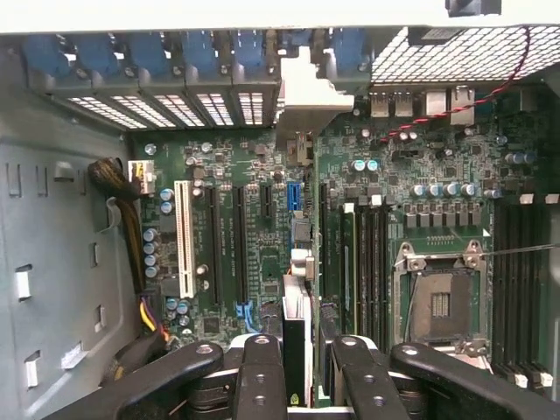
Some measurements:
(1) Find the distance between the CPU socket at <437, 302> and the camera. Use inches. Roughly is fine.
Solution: 11
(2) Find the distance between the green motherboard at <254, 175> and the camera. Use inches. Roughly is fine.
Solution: 10
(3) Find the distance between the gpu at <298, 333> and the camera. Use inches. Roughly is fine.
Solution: 5
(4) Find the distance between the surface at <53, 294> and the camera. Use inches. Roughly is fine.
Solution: 6
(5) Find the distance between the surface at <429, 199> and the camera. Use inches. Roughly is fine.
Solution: 11
